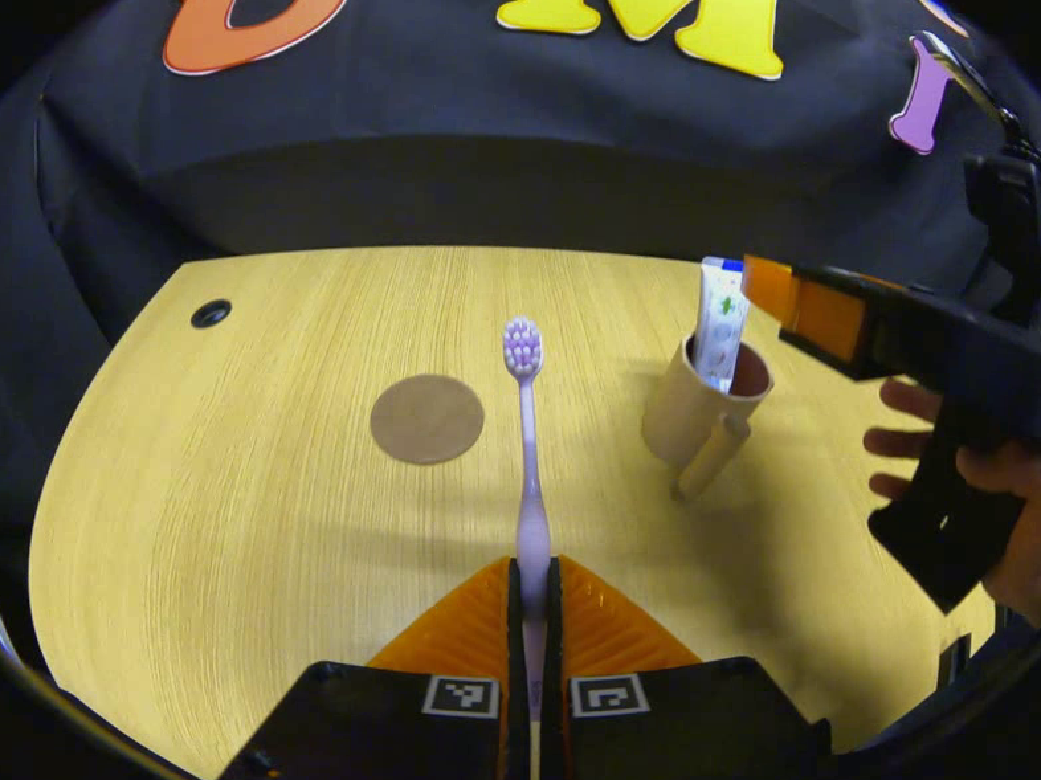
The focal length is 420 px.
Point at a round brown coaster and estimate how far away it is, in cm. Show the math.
Position in the image: (427, 412)
Endpoints: (371, 419), (482, 419)
Size in the image = 482 - 371 = 111 px
True size ≈ 9.2 cm
Depth = focal length * true size / size in the image = 420 * 9.2 / 111 = 34.8 cm
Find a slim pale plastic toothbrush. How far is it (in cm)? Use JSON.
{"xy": [521, 342], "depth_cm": 15.5}
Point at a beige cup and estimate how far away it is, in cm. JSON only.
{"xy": [697, 432], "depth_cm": 29.2}
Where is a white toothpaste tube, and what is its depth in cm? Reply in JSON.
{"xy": [721, 322], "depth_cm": 25.8}
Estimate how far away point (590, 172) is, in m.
0.458
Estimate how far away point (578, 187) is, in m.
0.476
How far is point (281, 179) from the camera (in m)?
0.395
